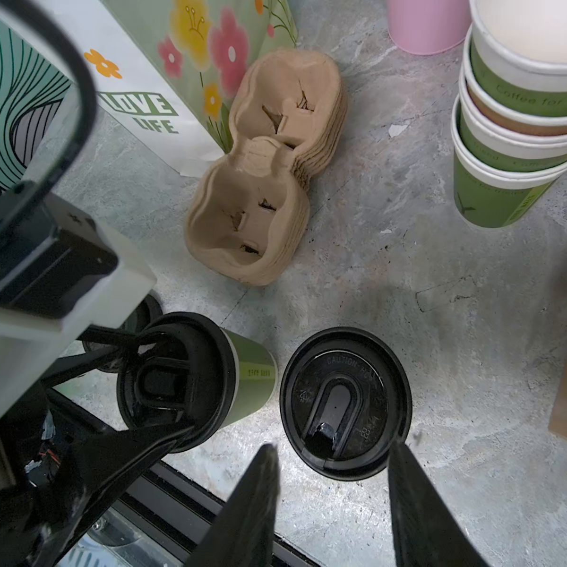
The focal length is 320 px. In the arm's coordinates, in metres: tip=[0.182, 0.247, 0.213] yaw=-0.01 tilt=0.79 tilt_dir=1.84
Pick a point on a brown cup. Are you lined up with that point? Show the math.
Brown cup: at (345, 402)
Spot straight below the gripper: (374, 419)
Error right in the image ≈ -0.017 m
Error up in the image ≈ 0.010 m
Image right, in the arm's axes = (cos(yaw), sin(yaw)) = (cos(-0.01), sin(-0.01)) = (1.000, -0.010)
Image up, in the arm's axes = (-sin(yaw), cos(yaw)) = (0.010, 1.000)
Move = error right * image right + error up * image up = -0.017 * (1.000, -0.010) + 0.010 * (0.010, 1.000) = (-0.017, 0.010) m
New position = tip + move = (0.182, 0.247) + (-0.017, 0.010) = (0.165, 0.257) m
Distance to move = sqrt((-0.017)^2 + 0.010^2) = 0.01972 m
Lined up (within 0.02 m)? 0.01972 < 0.02, so yes
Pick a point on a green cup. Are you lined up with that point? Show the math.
Green cup: at (253, 378)
Spot straight below the gripper: (374, 419)
Error right in the image ≈ -0.102 m
Error up in the image ≈ 0.023 m
Image right, in the arm's axes = (cos(yaw), sin(yaw)) = (cos(-0.01), sin(-0.01)) = (1.000, -0.010)
Image up, in the arm's axes = (-sin(yaw), cos(yaw)) = (0.010, 1.000)
Move = error right * image right + error up * image up = -0.102 * (1.000, -0.010) + 0.023 * (0.010, 1.000) = (-0.102, 0.024) m
New position = tip + move = (0.182, 0.247) + (-0.102, 0.024) = (0.080, 0.271) m
Distance to move = sqrt((-0.102)^2 + 0.024^2) = 0.105 m
Lined up (within 0.02 m)? 0.105 >= 0.02, so no
